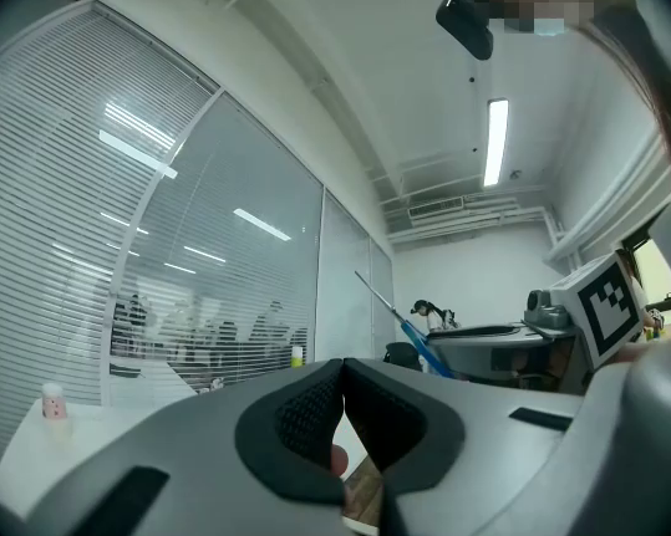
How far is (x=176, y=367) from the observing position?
51.0 centimetres

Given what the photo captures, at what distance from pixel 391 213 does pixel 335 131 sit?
1.818 m

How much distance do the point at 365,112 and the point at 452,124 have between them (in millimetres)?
1115

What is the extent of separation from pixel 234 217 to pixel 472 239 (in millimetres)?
3713

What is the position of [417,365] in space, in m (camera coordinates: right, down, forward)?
(0.591, 0.700, 1.198)

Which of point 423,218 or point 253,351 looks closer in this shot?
point 253,351

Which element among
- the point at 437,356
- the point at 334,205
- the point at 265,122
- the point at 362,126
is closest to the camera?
the point at 437,356

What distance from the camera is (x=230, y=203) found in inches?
31.96

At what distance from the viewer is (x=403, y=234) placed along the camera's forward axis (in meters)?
3.141

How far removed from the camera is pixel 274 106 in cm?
108.9

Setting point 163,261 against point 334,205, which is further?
point 334,205

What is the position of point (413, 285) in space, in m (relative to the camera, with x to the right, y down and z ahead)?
(1.394, 0.308, 3.186)

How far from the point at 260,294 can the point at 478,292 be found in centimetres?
331.9

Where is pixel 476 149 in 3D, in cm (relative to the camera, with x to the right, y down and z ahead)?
(196.3, -166.9, 201.5)

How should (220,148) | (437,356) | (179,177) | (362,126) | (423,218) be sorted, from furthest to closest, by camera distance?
(423,218)
(362,126)
(220,148)
(179,177)
(437,356)

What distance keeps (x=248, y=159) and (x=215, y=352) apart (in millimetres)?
986

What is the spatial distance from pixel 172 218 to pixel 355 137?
2397 mm

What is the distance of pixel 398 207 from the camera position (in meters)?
3.292

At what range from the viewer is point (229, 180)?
0.807 meters

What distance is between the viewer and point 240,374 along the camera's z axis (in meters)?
0.735

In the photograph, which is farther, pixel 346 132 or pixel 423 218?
pixel 423 218

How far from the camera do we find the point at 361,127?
1.899m

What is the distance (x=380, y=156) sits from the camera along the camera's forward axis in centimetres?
227.9
